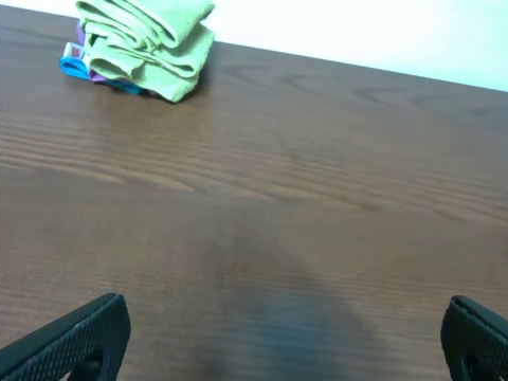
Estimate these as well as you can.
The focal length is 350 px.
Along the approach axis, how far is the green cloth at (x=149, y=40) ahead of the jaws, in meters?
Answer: About 0.324 meters, forward only.
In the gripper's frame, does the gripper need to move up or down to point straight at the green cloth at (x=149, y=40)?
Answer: It's up in the gripper's frame.
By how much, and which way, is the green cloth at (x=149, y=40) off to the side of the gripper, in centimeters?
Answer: Just about 14.2 centimeters left.
